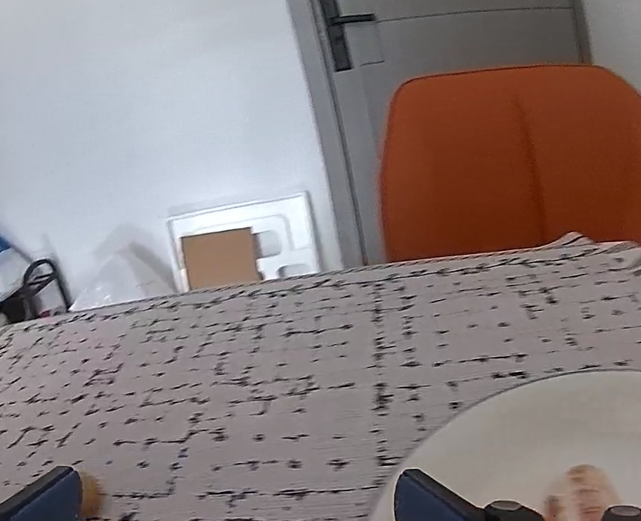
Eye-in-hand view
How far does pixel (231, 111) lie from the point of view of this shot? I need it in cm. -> 166
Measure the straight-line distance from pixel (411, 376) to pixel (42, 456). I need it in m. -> 0.24
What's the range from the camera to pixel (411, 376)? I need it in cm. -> 33
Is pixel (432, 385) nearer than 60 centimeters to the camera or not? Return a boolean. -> true
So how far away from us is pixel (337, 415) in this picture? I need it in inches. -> 12
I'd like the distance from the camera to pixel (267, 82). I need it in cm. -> 163
